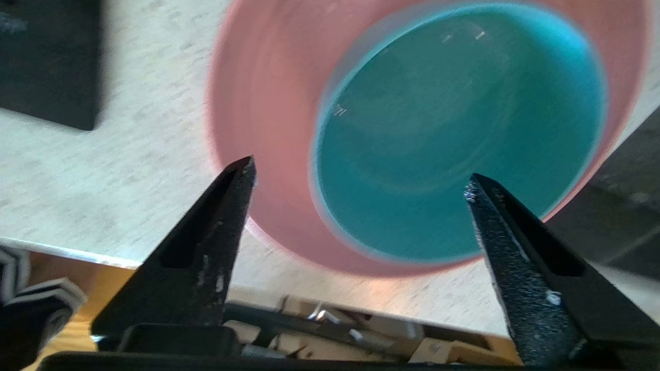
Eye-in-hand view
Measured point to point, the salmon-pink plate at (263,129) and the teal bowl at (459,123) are 10.8 cm apart.
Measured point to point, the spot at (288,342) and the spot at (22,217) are 21.8 cm apart.
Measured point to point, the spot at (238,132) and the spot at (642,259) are 36.1 cm apart.
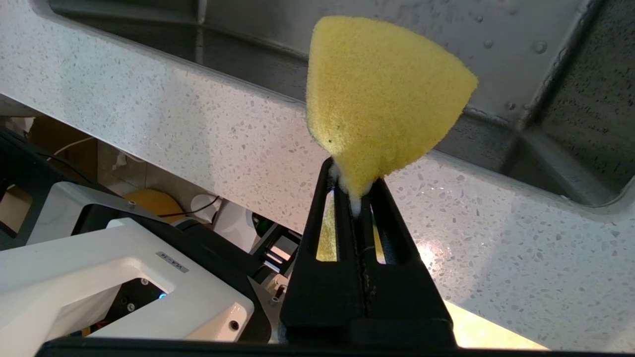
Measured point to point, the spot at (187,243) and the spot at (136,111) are 18.2 cm apart.
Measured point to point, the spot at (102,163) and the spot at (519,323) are 171.7 cm apart.
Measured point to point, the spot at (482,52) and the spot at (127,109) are 38.2 cm apart.
